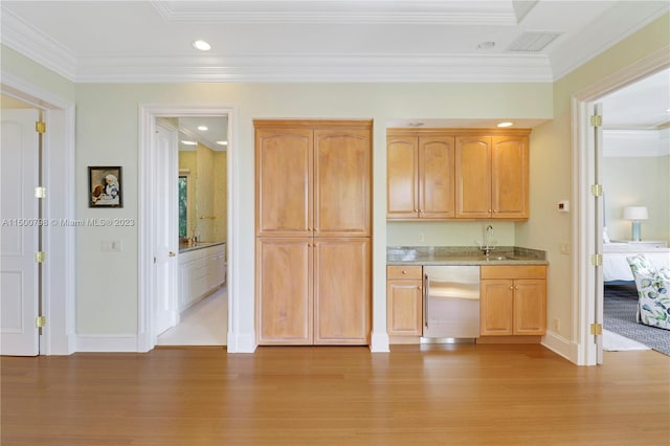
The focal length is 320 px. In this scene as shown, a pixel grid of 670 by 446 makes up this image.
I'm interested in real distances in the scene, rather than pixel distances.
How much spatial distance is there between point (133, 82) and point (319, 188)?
2.15 m

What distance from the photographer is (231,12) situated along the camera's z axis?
8.25ft

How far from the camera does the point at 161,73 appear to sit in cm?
320

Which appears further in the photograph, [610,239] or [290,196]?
[610,239]

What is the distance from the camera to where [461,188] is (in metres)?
3.67

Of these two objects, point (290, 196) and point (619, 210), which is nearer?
point (290, 196)

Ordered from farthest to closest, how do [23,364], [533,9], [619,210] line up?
[619,210], [23,364], [533,9]

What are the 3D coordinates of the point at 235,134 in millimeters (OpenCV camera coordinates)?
(-1003, -888, 3213)

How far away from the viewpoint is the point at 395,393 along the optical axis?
8.12 feet

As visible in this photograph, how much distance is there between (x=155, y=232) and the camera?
3.49m

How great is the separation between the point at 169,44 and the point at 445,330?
3886 millimetres

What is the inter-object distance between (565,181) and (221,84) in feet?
11.6

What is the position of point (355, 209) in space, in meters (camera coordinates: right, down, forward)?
(0.21, -0.14, 3.35)

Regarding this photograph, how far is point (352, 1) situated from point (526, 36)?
1577 mm

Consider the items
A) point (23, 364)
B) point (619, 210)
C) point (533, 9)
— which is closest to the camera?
point (533, 9)

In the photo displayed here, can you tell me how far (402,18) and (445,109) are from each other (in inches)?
40.7

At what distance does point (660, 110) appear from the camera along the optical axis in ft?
16.4

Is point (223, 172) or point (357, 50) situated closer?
point (357, 50)

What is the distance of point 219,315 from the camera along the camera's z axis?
4531 mm

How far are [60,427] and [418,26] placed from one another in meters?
3.90

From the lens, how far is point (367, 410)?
225 centimetres

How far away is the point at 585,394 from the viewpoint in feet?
8.10

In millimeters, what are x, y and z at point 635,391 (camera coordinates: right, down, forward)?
(2361, 1318, 2512)
